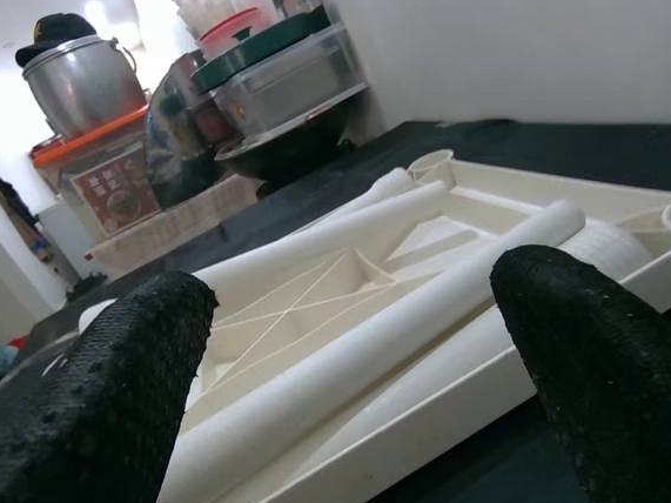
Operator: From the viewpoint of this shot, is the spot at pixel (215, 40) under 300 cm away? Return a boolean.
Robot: true
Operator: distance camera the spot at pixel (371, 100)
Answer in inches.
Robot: 42 in
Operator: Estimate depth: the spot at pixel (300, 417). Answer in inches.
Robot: 10 in
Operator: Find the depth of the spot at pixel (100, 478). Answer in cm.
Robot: 6 cm
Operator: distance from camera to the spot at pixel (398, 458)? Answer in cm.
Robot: 24 cm
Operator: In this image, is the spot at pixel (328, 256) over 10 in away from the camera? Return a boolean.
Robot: true
